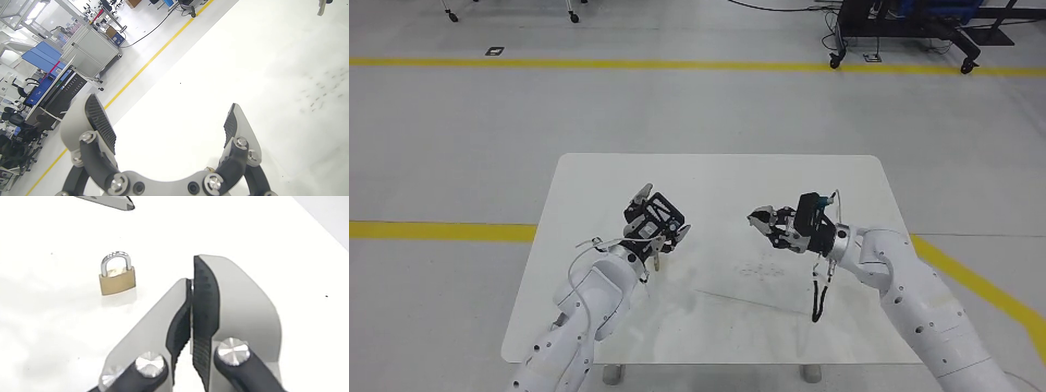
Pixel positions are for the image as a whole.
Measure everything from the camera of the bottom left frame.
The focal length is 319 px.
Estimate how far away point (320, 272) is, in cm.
45.6
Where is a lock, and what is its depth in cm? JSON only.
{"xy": [117, 272], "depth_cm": 39.3}
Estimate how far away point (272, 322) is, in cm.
9.2
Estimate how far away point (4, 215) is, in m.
0.514
